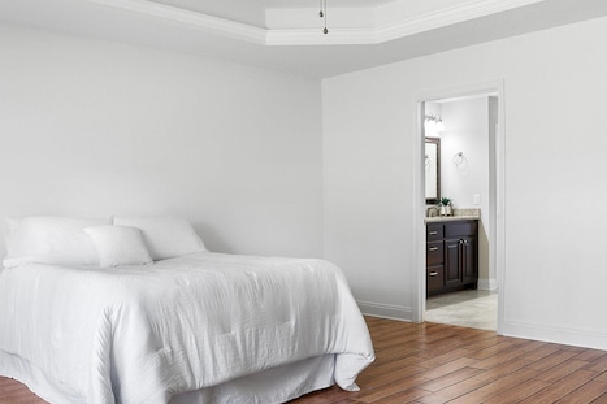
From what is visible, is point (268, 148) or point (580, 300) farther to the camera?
point (268, 148)

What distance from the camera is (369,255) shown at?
5.70m

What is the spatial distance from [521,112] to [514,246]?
1060mm

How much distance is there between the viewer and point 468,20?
4.16 m

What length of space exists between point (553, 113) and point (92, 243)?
11.3ft

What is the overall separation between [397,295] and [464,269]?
1.72m

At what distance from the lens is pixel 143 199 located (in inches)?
185

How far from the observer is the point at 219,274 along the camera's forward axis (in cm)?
298

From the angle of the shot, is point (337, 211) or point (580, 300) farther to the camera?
point (337, 211)

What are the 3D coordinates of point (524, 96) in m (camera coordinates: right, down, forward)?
(1.74, -0.83, 4.55)

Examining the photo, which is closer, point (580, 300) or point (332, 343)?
point (332, 343)

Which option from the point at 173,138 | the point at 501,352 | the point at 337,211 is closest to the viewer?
the point at 501,352

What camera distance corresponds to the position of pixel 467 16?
4.14 meters

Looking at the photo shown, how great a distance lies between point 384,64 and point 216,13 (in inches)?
69.4

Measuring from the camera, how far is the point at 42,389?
128 inches

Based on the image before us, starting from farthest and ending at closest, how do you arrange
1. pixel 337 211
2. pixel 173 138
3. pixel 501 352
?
pixel 337 211, pixel 173 138, pixel 501 352

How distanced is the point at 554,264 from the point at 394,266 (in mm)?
1535

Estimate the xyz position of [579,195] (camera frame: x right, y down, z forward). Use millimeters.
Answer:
(2025, -48, 4246)

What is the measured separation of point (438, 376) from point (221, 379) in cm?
148

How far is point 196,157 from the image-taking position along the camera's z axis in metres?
5.08

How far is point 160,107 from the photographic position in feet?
15.9

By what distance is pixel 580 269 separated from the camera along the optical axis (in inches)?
167

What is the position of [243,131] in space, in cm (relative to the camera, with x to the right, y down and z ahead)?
(-55, -65, 541)
